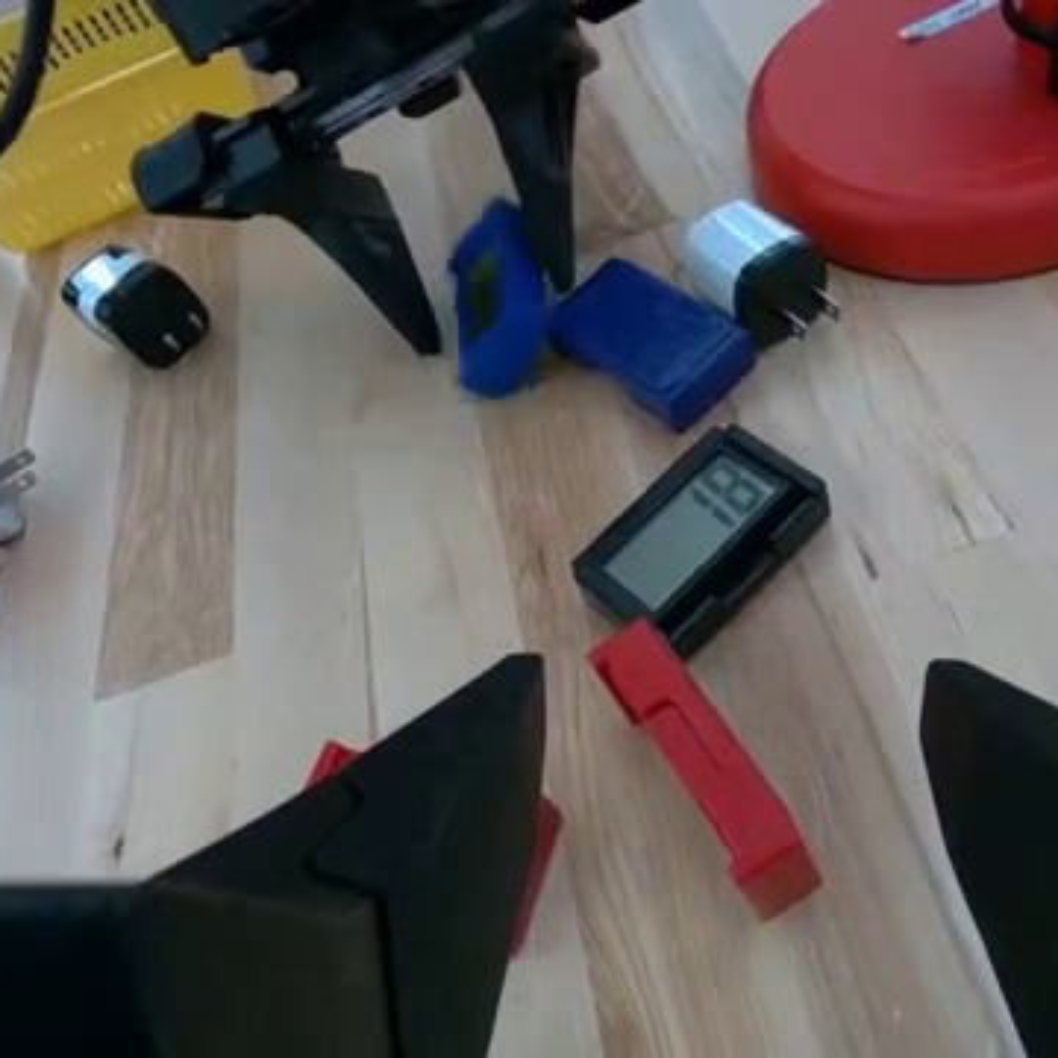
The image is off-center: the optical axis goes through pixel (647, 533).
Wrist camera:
What is the position of the clock in cm, measured from the camera along the axes x right, y down, z forward?

(1.4, 0.1, 25.0)

Tell me the coordinates of the red bar in the camera's frame of reference, where the axes are x right, y down, z forward, in cm.

(1.2, 4.7, 19.3)

